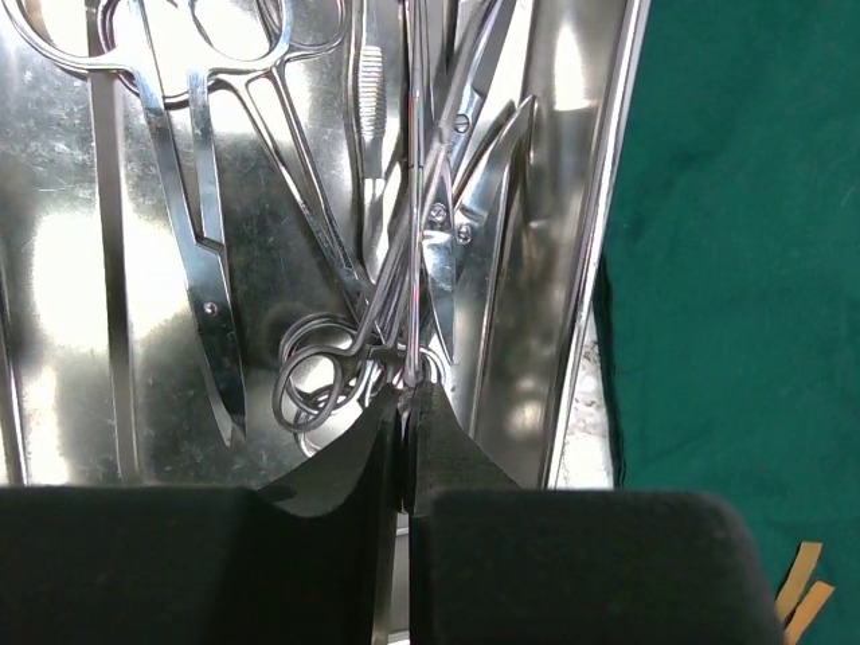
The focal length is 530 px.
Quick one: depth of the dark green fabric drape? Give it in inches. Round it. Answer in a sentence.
The z-distance from the camera to the dark green fabric drape is 9 inches.
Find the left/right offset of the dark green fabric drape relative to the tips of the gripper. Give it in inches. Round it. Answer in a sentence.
To be in line with the dark green fabric drape, the fingertips should slide 5 inches to the right.
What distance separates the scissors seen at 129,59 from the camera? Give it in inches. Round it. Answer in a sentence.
The distance between the camera and the scissors seen at 129,59 comes out to 5 inches.
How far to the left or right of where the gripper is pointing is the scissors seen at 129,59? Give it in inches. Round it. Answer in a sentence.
Relative to the jaws, the side-to-side position of the scissors seen at 129,59 is 3 inches to the left.
